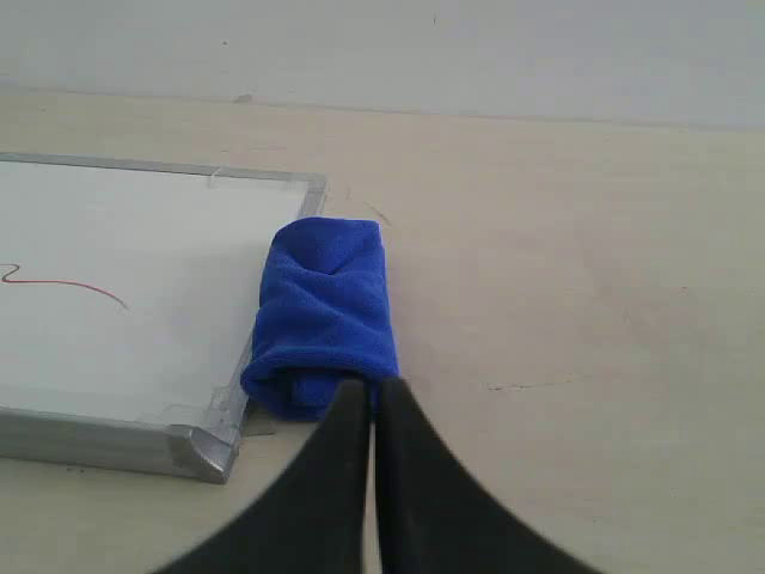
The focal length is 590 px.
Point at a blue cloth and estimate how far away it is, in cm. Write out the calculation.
Location: (324, 313)
Opposite edges: (255, 326), (389, 309)
Size in pixels = sqrt((389 - 255)^2 + (326 - 309)^2) = 135 px
True size ≈ 7.9 cm
Depth = focal length * true size / size in pixels = 590 * 7.9 / 135 = 34.5 cm
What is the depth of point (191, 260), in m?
0.44
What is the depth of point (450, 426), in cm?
32.7
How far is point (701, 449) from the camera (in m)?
0.32
